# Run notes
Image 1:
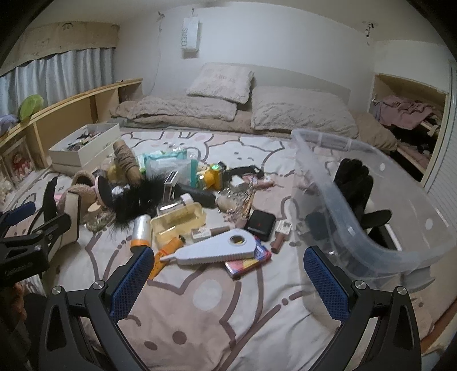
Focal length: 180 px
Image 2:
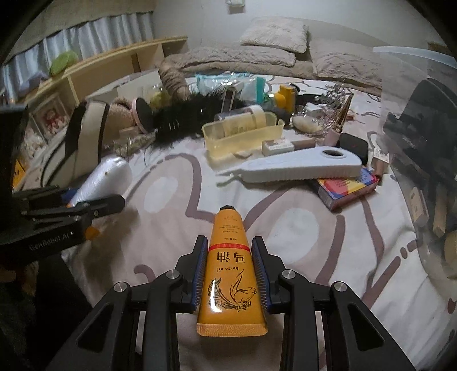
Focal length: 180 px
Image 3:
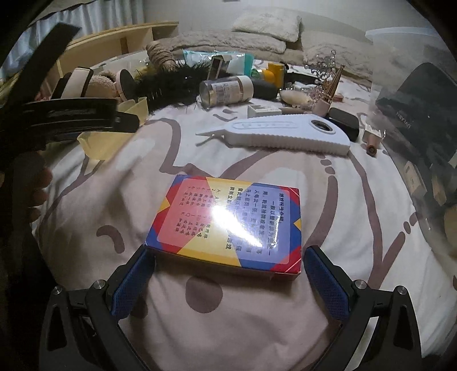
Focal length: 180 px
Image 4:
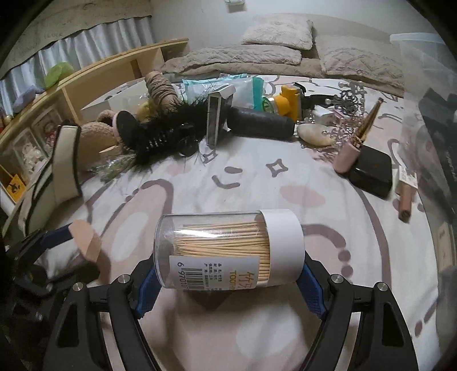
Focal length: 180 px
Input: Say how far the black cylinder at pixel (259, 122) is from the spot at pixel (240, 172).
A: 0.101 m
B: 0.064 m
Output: A: 0.101 m
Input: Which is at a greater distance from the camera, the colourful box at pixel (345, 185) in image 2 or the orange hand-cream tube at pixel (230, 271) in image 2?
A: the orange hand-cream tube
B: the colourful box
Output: B: the colourful box
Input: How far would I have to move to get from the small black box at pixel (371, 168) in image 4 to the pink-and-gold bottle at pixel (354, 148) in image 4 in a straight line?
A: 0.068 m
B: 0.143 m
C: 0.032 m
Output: C: 0.032 m
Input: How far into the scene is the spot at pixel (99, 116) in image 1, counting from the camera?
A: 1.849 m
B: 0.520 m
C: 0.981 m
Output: C: 0.981 m
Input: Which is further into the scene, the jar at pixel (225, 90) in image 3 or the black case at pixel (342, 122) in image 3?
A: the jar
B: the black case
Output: A: the jar
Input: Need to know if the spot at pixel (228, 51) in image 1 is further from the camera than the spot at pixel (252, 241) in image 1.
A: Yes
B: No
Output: A: Yes
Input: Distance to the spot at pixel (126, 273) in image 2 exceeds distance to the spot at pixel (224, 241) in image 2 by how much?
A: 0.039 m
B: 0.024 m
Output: B: 0.024 m
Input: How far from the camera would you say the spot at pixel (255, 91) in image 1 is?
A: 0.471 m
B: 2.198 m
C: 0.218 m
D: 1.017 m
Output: D: 1.017 m
